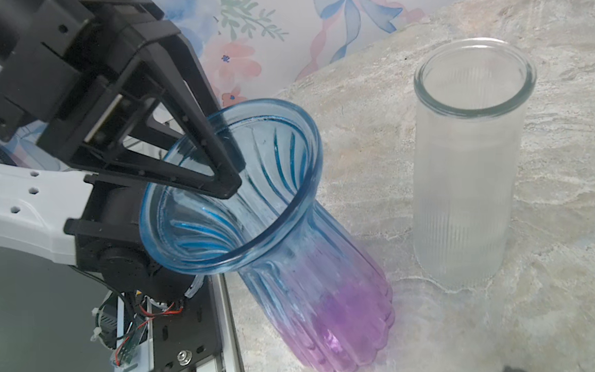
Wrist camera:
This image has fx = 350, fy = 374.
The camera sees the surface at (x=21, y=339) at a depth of 46 cm.
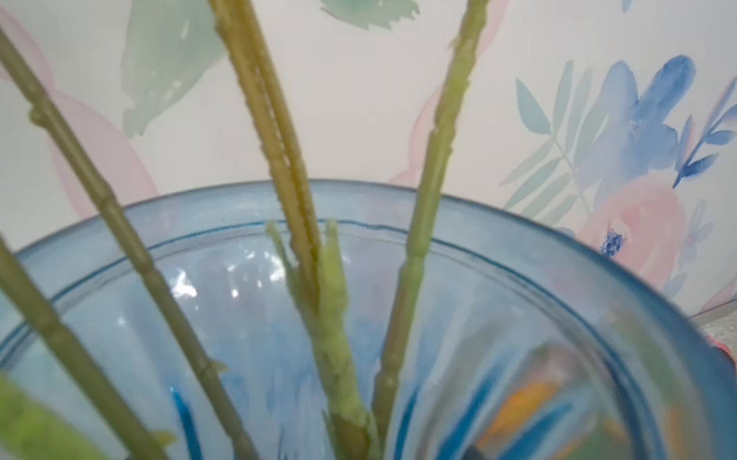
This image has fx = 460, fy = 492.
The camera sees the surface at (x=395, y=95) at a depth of 26 cm.
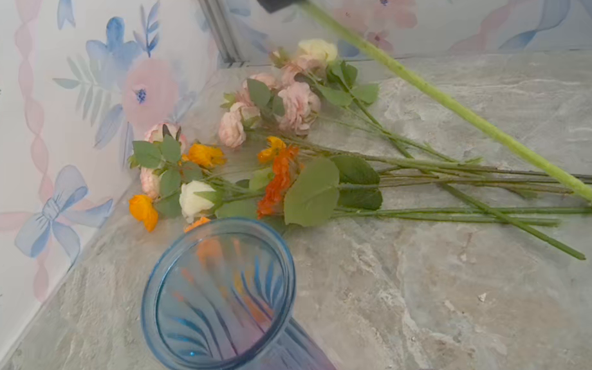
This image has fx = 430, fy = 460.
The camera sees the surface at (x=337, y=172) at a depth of 53 cm.
